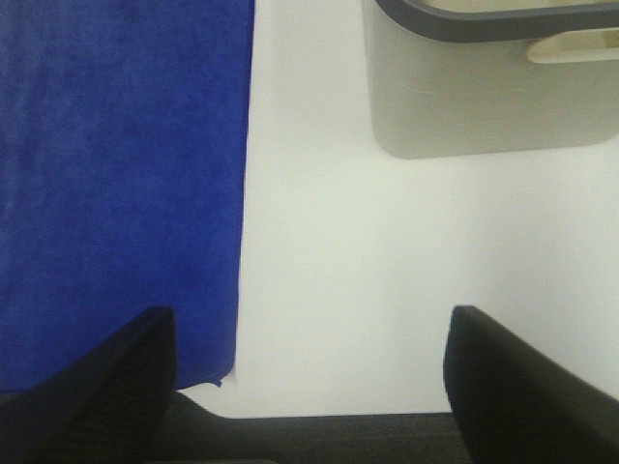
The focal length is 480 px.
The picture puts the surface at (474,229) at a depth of 40.1 centimeters.
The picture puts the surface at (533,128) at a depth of 35.9 centimeters.
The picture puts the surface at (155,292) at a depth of 40.5 centimeters.
